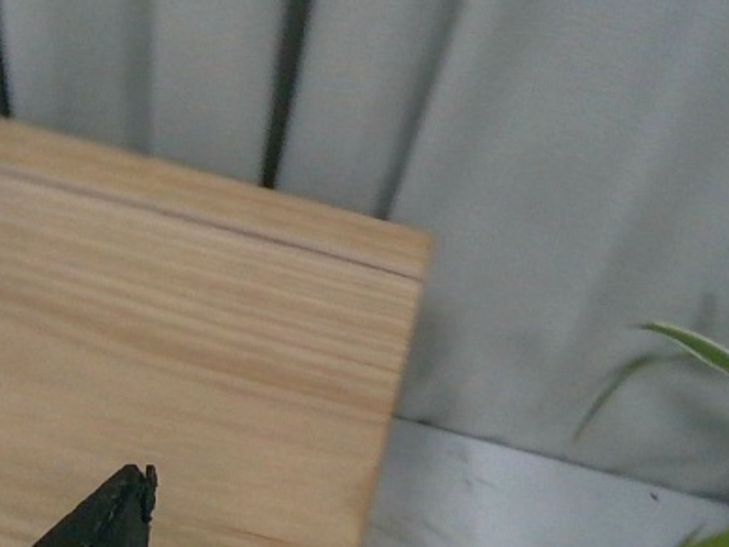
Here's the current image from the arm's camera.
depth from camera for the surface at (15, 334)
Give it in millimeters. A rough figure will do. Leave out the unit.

268

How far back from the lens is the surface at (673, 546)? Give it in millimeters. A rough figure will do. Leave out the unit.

502

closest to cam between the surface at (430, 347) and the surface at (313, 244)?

surface at (313, 244)

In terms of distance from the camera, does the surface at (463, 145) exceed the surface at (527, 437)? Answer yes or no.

no

